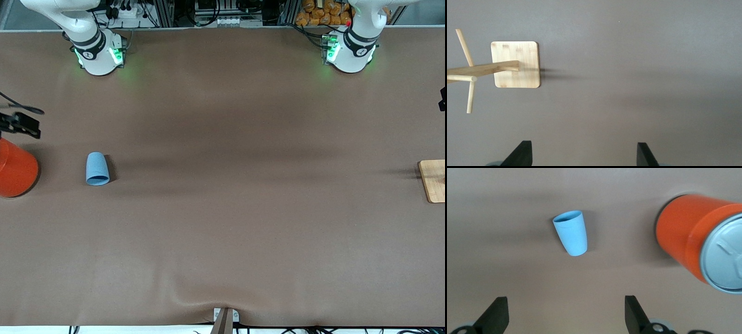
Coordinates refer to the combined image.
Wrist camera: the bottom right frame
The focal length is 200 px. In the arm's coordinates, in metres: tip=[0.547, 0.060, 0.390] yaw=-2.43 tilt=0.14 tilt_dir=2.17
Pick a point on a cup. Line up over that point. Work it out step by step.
Cup: pixel (572, 233)
Going straight down, the gripper lands at: (576, 216)
Error right in the picture ≈ -0.009 m
Error up in the picture ≈ -0.042 m
Picture right, in the arm's axes = (cos(yaw), sin(yaw)) = (cos(-2.43), sin(-2.43)) = (-0.757, -0.653)
Picture up, in the arm's axes = (-sin(yaw), cos(yaw)) = (0.653, -0.757)
Move = error right * picture right + error up * picture up = -0.009 * (-0.757, -0.653) + (-0.042) * (0.653, -0.757) = (-0.021, 0.038) m
New position = tip + move = (0.547, 0.060) + (-0.021, 0.038) = (0.526, 0.098) m
Length of the move = sqrt((-0.021)^2 + 0.038^2) = 0.043 m
Lined up before the move (within 0.02 m)? 0.043 >= 0.02, so no
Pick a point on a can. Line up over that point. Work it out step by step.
Can: pixel (686, 238)
Going straight down, the gripper lands at: (576, 216)
Error right in the picture ≈ 0.227 m
Error up in the picture ≈ -0.028 m
Picture right, in the arm's axes = (cos(yaw), sin(yaw)) = (cos(-2.43), sin(-2.43)) = (-0.757, -0.653)
Picture up, in the arm's axes = (-sin(yaw), cos(yaw)) = (0.653, -0.757)
Move = error right * picture right + error up * picture up = 0.227 * (-0.757, -0.653) + (-0.028) * (0.653, -0.757) = (-0.190, -0.127) m
New position = tip + move = (0.547, 0.060) + (-0.190, -0.127) = (0.357, -0.067) m
Length of the move = sqrt((-0.190)^2 + (-0.127)^2) = 0.229 m
Lined up before the move (within 0.02 m)? 0.229 >= 0.02, so no
